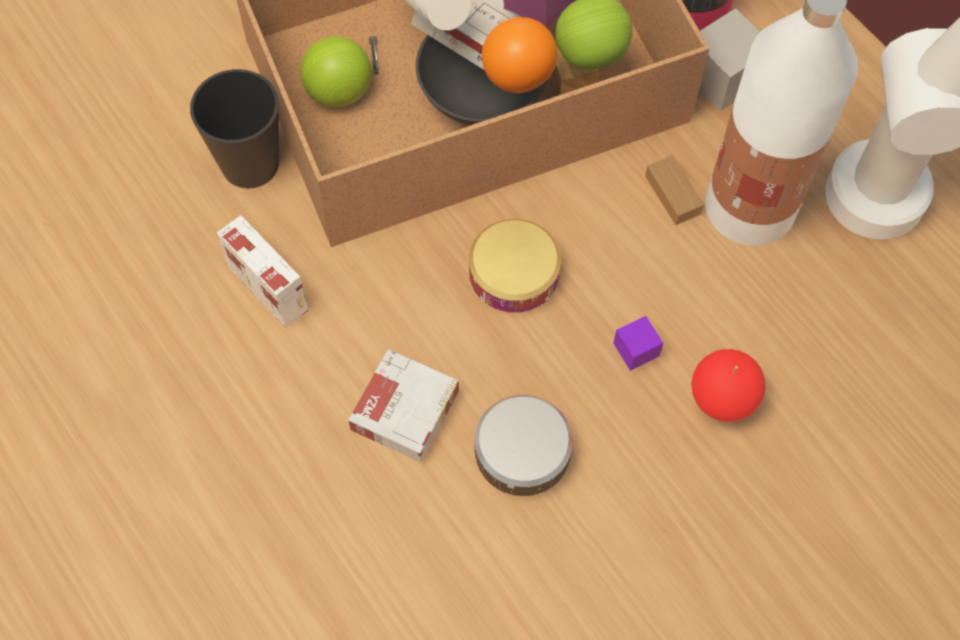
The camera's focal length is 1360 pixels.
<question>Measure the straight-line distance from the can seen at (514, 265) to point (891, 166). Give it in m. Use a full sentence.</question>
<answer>The can seen at (514, 265) and point (891, 166) sit about 0.35m from each other.</answer>
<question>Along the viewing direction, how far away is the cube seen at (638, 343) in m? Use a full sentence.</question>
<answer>From where the picture was taken, the cube seen at (638, 343) is about 1.22m away.</answer>
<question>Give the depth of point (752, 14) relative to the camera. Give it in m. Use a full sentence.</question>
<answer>The distance between the lens and point (752, 14) is 1.42m.</answer>
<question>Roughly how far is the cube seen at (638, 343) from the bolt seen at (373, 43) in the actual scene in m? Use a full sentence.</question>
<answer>Taking depth into account, the cube seen at (638, 343) and the bolt seen at (373, 43) are 0.43m apart.</answer>
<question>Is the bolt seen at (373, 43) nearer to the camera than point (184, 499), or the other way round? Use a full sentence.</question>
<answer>Weighing point (184, 499) against the bolt seen at (373, 43) for camera distance, the nearer is point (184, 499).</answer>
